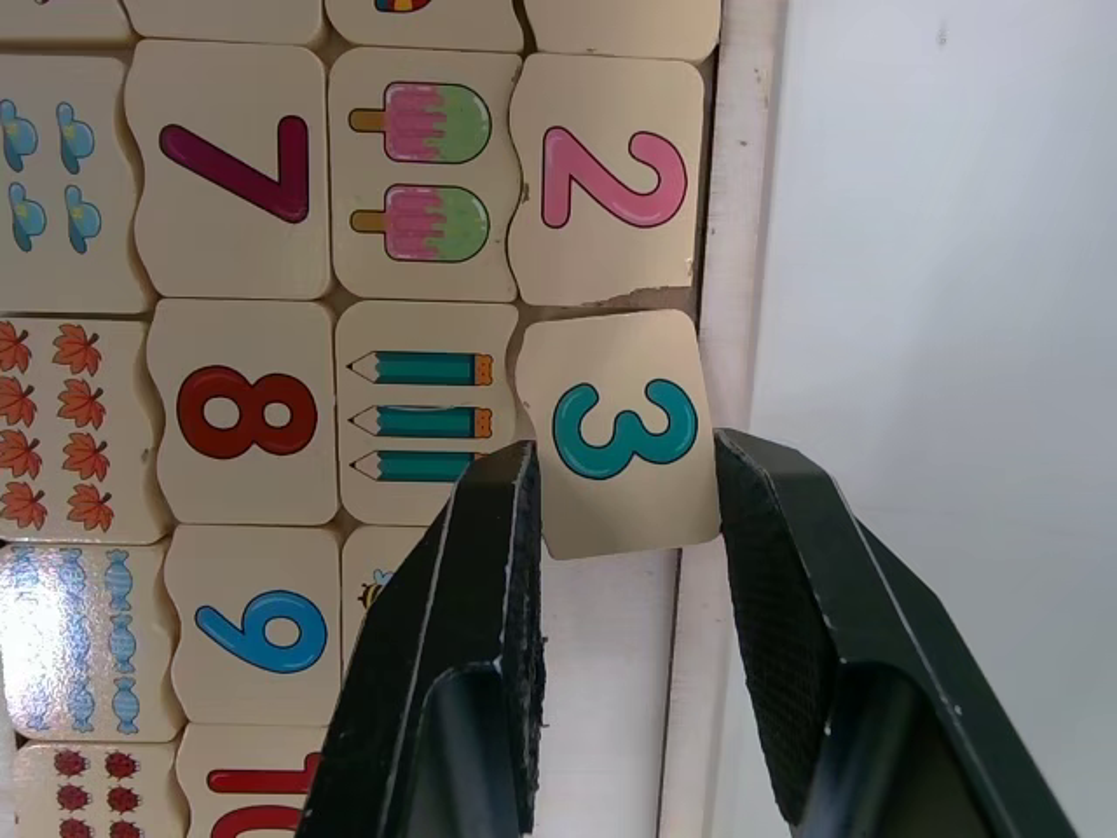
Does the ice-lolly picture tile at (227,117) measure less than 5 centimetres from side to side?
Yes.
